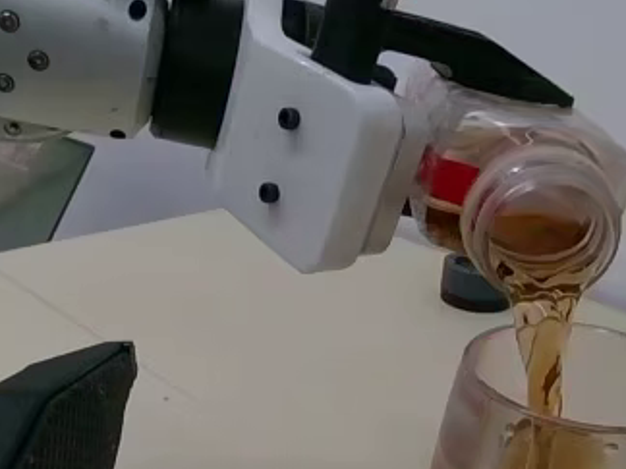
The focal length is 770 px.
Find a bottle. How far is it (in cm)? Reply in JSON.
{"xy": [524, 188], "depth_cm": 20.0}
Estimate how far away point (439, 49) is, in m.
0.231
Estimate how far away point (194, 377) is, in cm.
52.2
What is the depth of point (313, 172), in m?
0.195
